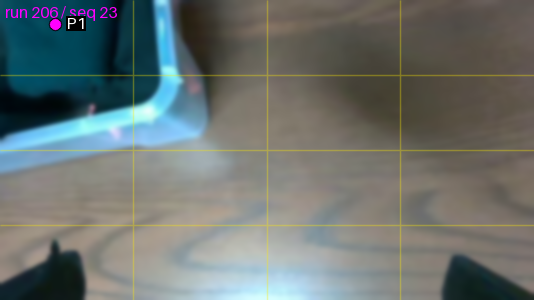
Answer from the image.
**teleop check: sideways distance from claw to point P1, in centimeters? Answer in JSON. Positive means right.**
{"right_cm": -15.5}

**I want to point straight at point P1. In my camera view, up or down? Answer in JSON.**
{"estimate": "up"}

